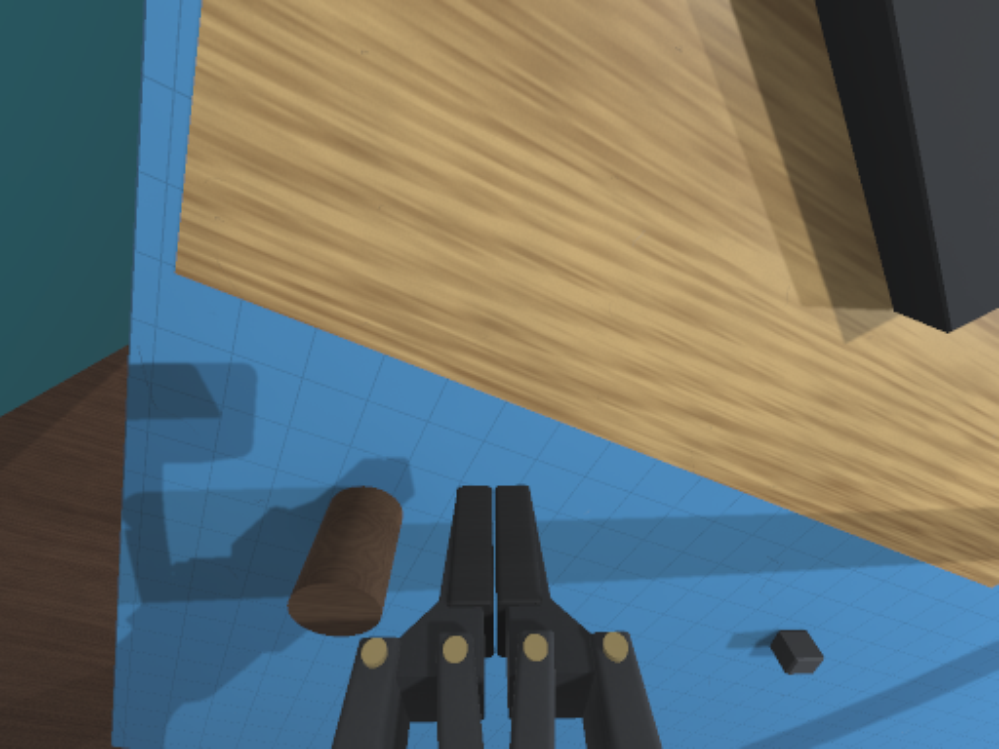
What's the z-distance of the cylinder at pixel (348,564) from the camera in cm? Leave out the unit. 16.2
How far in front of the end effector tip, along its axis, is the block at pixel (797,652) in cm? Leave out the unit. 4.3
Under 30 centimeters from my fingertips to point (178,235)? yes
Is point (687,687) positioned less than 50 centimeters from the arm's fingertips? yes
